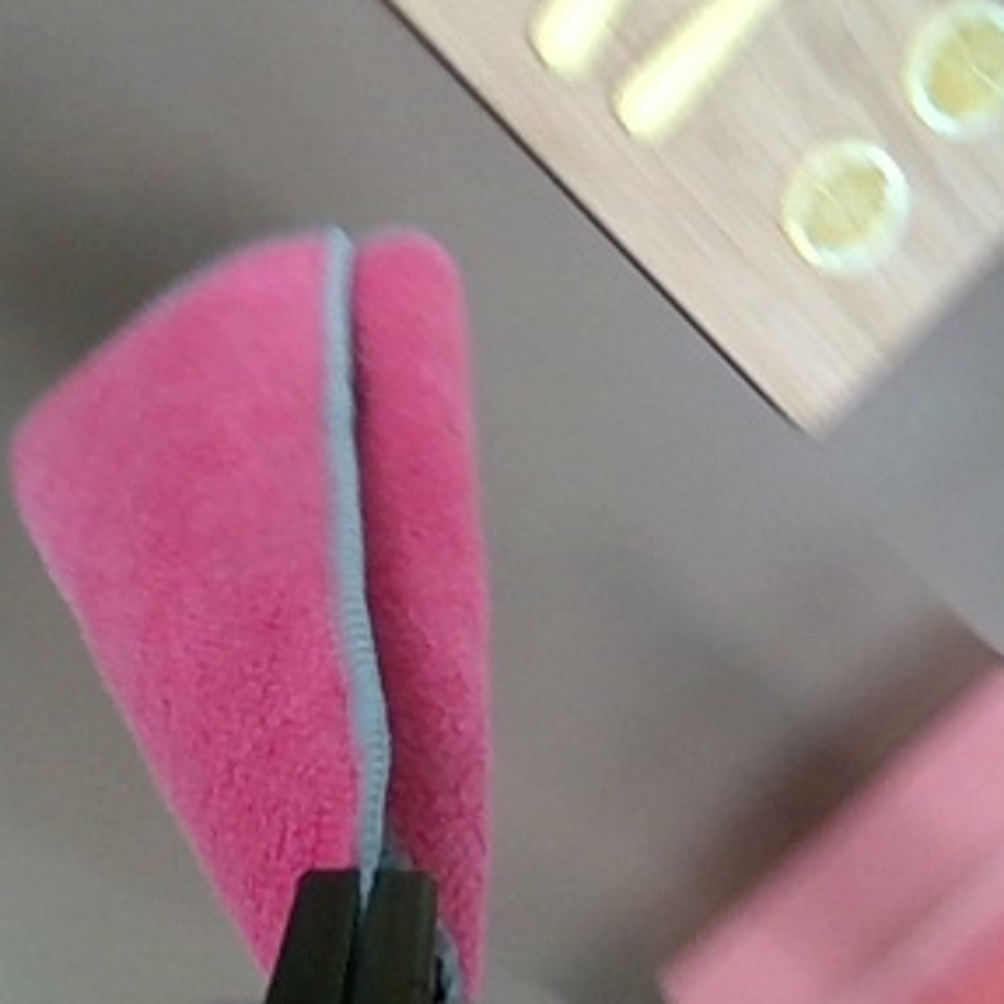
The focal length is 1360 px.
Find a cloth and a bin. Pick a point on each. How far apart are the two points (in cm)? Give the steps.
Cloth: pixel (246, 533), depth ≈ 20.4 cm
Bin: pixel (942, 928), depth ≈ 79.8 cm
Offset across the image ≈ 42.4 cm
Depth offset = 79.8 − 20.4 = 59.4 cm
Total distance = √(offset across the image² + depth offset²) = √(42.4² + 59.4²) = 73.0 cm
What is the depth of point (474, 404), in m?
0.624
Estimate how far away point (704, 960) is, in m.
0.870
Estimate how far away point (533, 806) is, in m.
0.761
